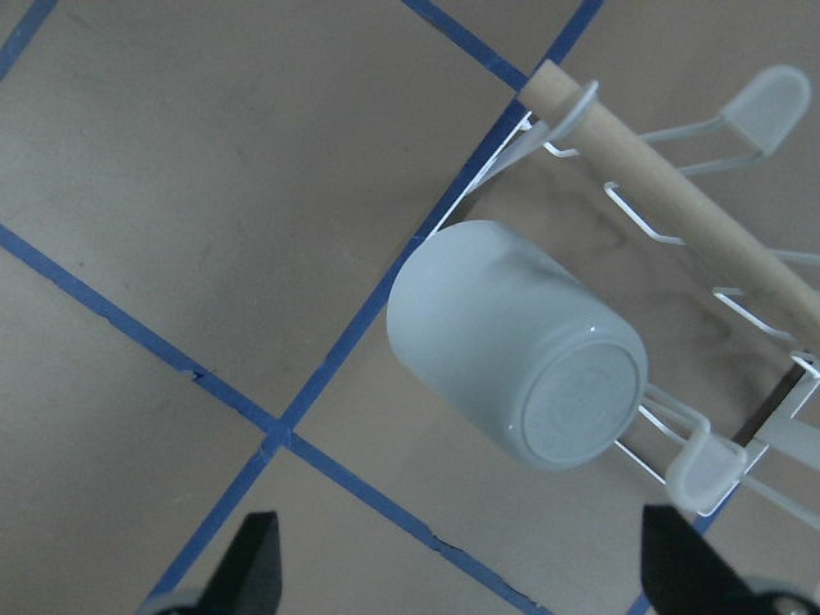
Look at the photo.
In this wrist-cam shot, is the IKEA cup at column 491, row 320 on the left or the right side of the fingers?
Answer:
Right, no doubt.
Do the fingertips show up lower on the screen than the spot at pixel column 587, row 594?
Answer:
No.
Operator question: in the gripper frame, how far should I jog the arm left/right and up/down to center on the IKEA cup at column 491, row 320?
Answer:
Move the gripper 1.3 centimetres right and 5.1 centimetres up.
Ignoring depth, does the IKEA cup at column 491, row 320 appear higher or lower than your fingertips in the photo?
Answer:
In the photo, the IKEA cup at column 491, row 320 appears higher than the fingertips.
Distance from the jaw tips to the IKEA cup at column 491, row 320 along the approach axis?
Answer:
Estimated 3.8 centimetres.
